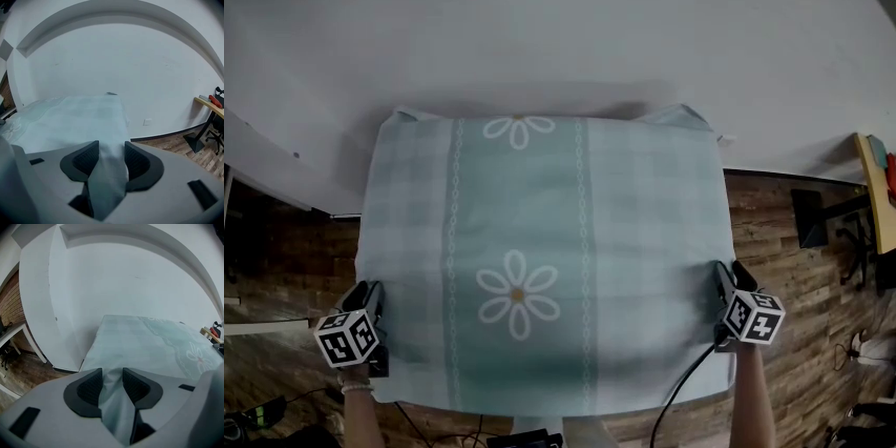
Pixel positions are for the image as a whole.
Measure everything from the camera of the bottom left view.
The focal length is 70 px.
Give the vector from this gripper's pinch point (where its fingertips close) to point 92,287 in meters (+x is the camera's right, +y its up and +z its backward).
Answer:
(-0.176, 0.449, -0.348)

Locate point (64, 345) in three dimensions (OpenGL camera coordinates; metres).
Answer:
(-0.453, -0.094, -0.551)

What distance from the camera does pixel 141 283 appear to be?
43.7 cm

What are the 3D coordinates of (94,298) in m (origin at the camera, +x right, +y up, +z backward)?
(-0.148, 0.318, -0.508)

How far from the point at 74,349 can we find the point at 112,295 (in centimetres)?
68.1

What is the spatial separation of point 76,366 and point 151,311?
3.441 ft

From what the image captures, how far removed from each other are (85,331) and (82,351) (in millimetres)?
299

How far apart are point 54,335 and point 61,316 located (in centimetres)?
17.6

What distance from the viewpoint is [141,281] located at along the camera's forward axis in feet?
1.406

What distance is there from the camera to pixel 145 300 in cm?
51.7

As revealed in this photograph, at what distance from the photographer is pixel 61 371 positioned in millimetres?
724

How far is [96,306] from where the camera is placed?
542 millimetres

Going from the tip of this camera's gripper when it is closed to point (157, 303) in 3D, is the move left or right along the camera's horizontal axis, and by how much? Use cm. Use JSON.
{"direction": "right", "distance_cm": 43.1}

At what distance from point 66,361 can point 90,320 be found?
1.771 feet

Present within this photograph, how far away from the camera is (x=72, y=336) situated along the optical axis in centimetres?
64.4

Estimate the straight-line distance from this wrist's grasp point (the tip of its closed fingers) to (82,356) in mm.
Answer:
891

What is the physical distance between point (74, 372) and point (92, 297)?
2.977ft

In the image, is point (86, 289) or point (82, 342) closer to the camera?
point (86, 289)

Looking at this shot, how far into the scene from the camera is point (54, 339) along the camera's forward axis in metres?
0.491

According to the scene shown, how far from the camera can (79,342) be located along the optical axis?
737 mm

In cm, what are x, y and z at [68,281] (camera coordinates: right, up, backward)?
(-35.7, 43.8, -38.4)

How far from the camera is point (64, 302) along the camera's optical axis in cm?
45.9

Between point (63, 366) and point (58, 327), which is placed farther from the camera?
point (63, 366)

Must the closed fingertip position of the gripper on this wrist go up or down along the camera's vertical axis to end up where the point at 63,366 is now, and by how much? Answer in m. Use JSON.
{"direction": "down", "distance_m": 0.335}

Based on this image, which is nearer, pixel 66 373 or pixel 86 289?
pixel 86 289
